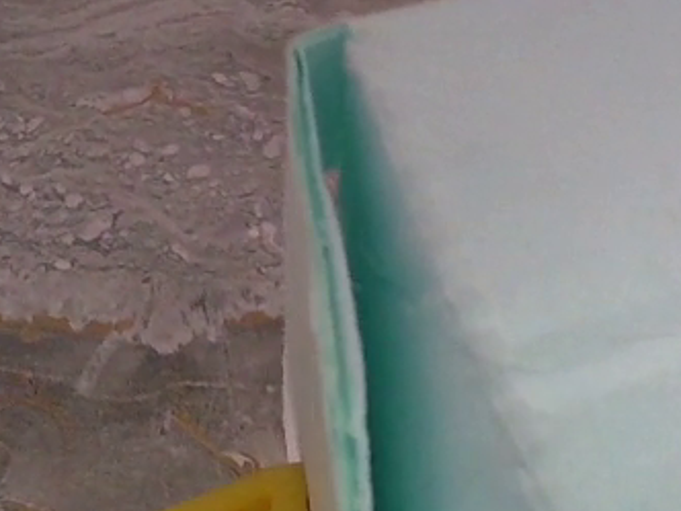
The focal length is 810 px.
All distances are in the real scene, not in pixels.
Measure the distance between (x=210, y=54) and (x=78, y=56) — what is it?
0.091 feet

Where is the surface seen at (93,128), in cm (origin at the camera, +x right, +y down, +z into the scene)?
(-5.0, -2.6, 16.2)

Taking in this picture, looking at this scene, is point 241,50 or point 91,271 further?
point 241,50

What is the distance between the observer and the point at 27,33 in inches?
6.69

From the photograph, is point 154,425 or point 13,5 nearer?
point 154,425

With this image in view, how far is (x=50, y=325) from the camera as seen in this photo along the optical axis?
0.479 feet

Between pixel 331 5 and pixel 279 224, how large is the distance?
5.6 cm

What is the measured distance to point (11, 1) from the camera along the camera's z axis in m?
0.173

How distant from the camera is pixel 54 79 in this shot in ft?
0.545

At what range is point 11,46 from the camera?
0.552ft

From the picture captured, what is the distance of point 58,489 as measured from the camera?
0.444ft

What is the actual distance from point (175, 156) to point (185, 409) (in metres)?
0.051

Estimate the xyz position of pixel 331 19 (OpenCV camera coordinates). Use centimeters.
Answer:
(-0.2, -5.3, 17.7)

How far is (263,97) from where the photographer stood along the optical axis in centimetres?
16.8

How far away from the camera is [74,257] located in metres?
0.151

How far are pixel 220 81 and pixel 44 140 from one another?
1.49 inches
